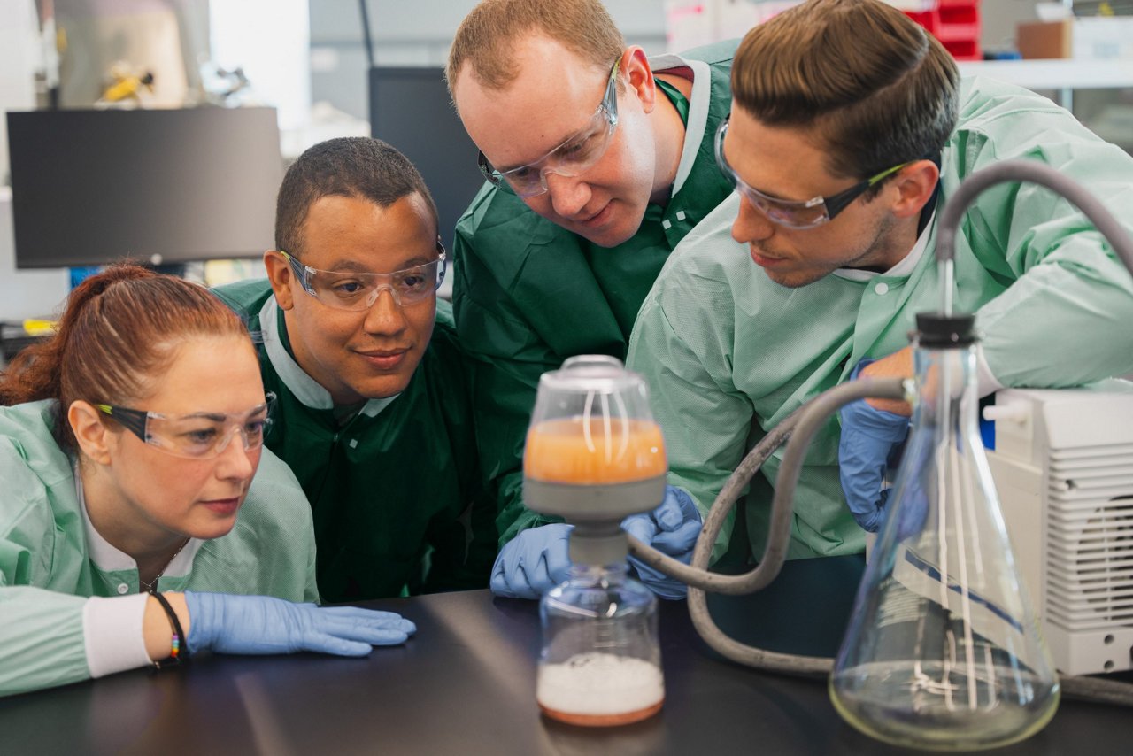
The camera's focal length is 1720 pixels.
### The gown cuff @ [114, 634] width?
Roughly 0.06 m.

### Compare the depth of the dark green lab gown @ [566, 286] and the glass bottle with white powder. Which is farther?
The dark green lab gown.

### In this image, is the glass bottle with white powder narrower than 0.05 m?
Nope.

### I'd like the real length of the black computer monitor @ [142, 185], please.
Roughly 0.52 m.

